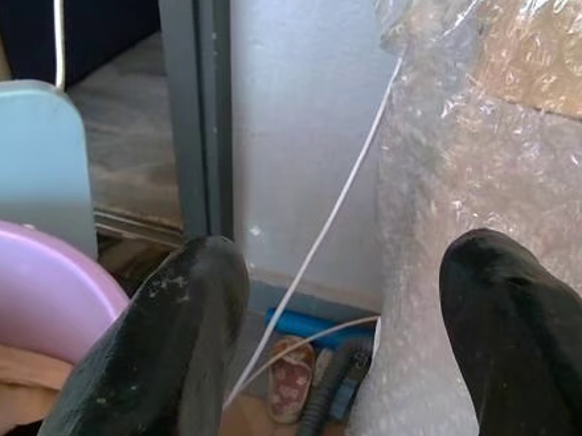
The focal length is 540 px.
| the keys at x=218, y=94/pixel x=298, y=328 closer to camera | no keys in this image |
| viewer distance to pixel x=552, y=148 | 148 mm |
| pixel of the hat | can't see any hat |
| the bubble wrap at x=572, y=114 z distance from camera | 141 mm |
